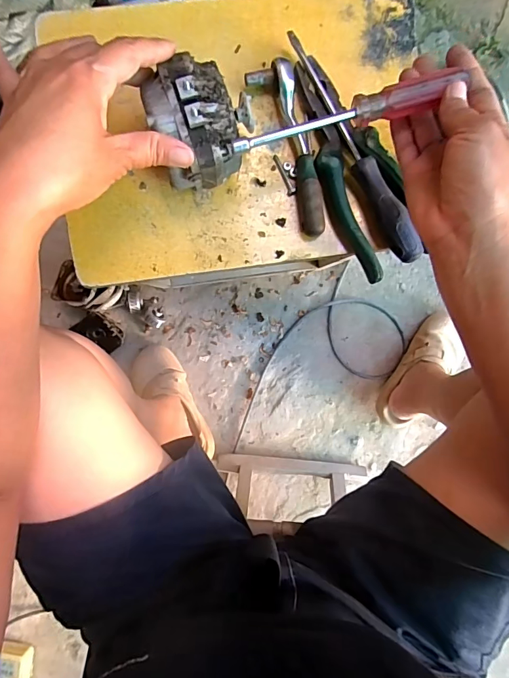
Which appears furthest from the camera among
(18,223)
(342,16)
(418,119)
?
(342,16)

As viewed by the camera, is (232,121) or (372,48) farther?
(372,48)

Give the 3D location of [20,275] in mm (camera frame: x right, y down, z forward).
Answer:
(-137, -37, 244)

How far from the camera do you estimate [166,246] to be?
38.1cm

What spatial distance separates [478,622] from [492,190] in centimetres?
35.2

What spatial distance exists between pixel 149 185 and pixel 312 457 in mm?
615

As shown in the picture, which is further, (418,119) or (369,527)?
(369,527)

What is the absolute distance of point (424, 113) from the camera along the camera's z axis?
32.2 cm

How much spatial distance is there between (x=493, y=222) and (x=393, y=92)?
124mm

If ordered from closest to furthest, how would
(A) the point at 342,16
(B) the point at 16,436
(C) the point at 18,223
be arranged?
(C) the point at 18,223
(B) the point at 16,436
(A) the point at 342,16

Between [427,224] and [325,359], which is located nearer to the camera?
[427,224]

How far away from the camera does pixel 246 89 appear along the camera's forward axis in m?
0.37

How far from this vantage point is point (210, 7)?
1.190ft

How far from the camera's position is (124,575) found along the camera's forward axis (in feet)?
1.20

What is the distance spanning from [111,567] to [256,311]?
53.5cm

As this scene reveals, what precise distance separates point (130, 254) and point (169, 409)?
33.8 cm

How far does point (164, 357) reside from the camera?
77.9 cm

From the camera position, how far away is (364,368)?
32.64 inches

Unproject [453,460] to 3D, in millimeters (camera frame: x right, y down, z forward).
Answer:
(187, 114, 391)

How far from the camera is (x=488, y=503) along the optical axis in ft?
1.15

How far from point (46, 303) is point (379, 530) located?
689 millimetres

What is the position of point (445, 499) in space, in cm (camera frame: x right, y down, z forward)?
(17.4, 14.7, 37.9)

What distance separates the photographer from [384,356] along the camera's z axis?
827 mm
